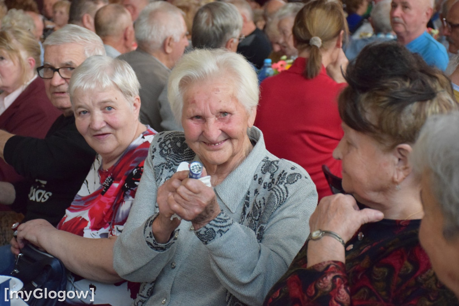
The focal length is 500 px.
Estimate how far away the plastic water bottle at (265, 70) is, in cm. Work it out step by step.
Edges: (271, 59), (260, 82)
Actual size ~ 23.3 cm
Apparent size = sqrt((271 - 260)**2 + (82 - 59)**2) = 25 px
Depth = focal length * actual size / apparent size = 500 * 23.3 / 25 = 466.0 cm
